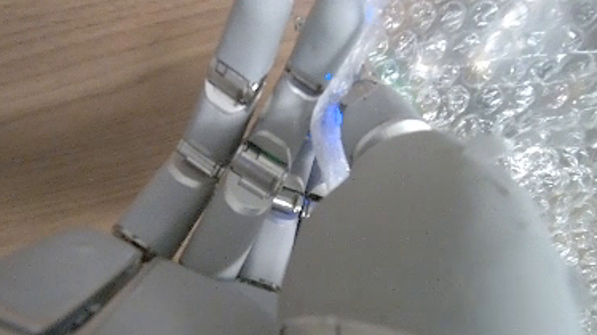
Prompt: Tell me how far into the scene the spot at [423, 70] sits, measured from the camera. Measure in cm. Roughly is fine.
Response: 14 centimetres

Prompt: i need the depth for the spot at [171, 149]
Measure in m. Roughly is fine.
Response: 0.23 metres

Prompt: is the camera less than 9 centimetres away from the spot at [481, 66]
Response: no

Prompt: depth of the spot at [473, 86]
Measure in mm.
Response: 146 millimetres

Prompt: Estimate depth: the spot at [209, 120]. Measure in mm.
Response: 105 millimetres

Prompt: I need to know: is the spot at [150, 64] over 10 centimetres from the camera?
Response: yes

